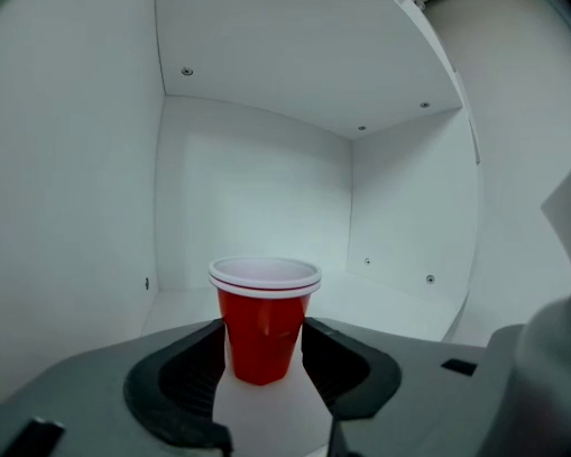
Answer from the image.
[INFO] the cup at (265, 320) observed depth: 7.9 centimeters
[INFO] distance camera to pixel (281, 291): 7.7 centimeters
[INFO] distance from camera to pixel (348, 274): 36.6 centimeters
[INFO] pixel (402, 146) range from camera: 27.0 centimeters
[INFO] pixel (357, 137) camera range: 35.1 centimeters
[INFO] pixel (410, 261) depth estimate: 26.7 centimeters
